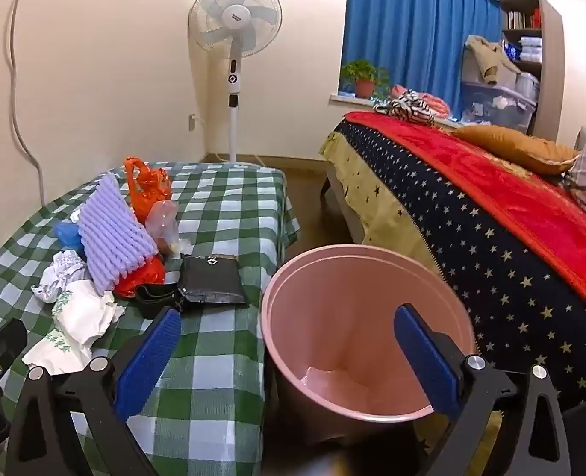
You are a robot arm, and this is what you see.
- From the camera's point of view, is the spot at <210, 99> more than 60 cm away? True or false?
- true
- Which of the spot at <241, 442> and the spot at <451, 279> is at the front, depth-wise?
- the spot at <241, 442>
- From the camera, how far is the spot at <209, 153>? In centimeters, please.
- approximately 154.7 cm
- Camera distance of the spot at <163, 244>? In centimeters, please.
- approximately 27.8 cm
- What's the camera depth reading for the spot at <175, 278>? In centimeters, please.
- approximately 26.9 cm
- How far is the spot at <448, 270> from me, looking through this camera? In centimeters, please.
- approximately 30.8 cm
